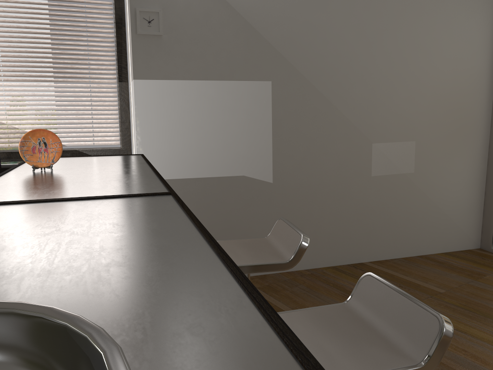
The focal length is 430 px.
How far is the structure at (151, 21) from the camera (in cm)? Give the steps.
Edge pixels: (149, 9), (149, 34)
Real size ≈ 18.7 cm
Apparent size = 34 - 9 = 25 px
Distance = focal length × real size / apparent size = 430 × 18.7 / 25 = 321.6 cm
